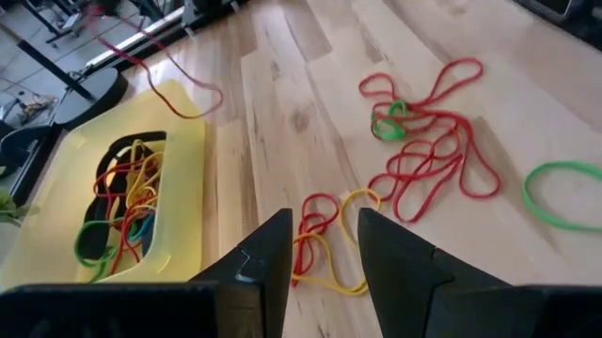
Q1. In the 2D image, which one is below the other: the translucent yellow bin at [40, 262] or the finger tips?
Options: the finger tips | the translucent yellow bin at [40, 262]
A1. the translucent yellow bin at [40, 262]

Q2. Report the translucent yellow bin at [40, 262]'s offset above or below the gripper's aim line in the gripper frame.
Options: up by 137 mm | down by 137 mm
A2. down by 137 mm

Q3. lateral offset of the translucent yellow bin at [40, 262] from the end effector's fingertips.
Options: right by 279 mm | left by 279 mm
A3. left by 279 mm

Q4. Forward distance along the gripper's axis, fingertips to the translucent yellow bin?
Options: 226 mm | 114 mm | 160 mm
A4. 160 mm

